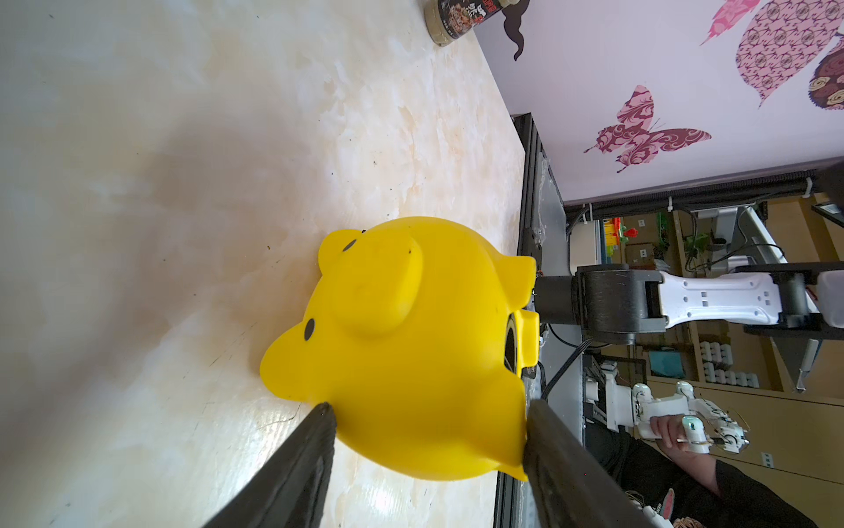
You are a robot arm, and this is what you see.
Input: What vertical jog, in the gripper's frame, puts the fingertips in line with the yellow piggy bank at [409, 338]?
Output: 2.0 centimetres up
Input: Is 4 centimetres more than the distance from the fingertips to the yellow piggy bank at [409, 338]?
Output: yes
